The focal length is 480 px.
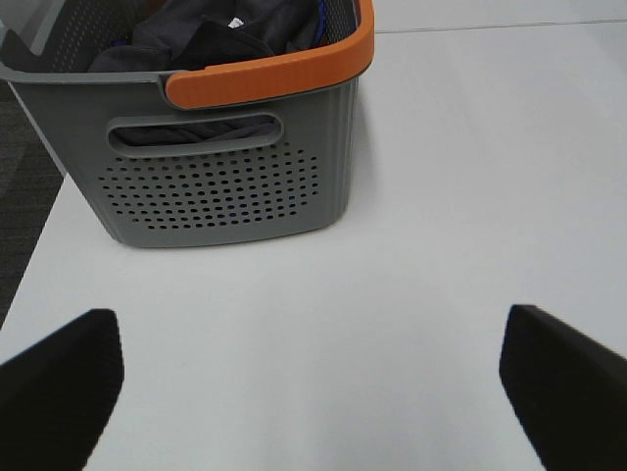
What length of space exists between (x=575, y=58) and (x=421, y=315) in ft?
1.474

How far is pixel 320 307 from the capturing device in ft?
1.329

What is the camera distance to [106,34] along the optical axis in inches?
20.96

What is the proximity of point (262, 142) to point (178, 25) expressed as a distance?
0.314 meters

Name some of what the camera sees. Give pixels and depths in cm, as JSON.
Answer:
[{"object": "towel", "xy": [216, 34], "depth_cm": 49.5}, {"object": "grey basket", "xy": [225, 186], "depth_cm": 38.3}]

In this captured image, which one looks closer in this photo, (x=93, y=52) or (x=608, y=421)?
(x=608, y=421)

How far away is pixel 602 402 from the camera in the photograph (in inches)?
3.36

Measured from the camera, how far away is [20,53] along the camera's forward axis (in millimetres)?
349

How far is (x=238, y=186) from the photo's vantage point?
386mm

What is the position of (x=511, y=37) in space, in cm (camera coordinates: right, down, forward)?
(27.6, -24.3, 67.3)

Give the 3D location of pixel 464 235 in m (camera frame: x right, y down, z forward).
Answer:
(0.142, 0.020, 0.449)

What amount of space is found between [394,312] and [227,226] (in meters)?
0.160

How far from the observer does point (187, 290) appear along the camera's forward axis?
42.0 cm

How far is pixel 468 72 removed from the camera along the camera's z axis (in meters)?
0.622

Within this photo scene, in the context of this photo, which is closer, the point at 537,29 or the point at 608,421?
the point at 608,421

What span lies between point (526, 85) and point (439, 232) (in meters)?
0.270

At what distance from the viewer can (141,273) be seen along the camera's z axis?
1.424 ft
